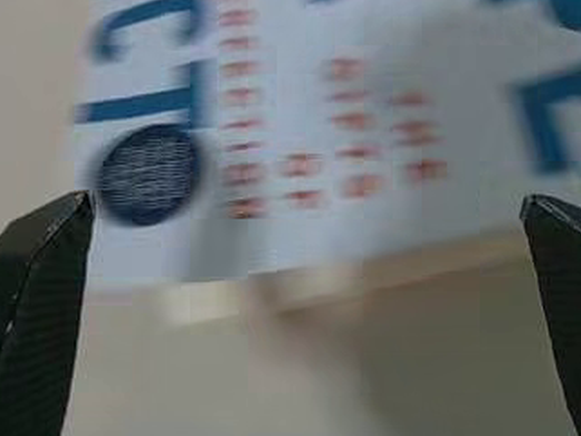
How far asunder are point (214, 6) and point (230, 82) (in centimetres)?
3.1

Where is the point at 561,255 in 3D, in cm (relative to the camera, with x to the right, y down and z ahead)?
(3.7, 0.5, 10.5)

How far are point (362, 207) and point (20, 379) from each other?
11.7cm

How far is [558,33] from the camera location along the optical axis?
0.17 metres

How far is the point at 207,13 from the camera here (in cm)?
22.1

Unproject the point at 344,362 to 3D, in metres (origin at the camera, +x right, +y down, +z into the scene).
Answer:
(0.015, 0.040, 0.211)

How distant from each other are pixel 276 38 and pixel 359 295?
0.07m

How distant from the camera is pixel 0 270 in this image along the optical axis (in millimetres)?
83

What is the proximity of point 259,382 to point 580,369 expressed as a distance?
137 millimetres

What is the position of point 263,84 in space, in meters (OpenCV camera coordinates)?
(-0.008, -0.037, 0.200)

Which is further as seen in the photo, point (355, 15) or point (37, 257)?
point (355, 15)

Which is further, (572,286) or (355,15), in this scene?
(355,15)

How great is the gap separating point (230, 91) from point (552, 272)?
4.68 inches

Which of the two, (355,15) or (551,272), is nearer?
(551,272)

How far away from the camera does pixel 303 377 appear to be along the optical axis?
0.22 meters

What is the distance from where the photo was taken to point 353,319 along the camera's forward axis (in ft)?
0.68

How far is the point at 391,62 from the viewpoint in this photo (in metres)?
0.18

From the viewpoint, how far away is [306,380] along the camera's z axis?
0.712 feet

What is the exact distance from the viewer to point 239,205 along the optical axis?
7.74 inches

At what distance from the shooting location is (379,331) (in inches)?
8.02

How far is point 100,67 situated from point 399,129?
0.368 feet
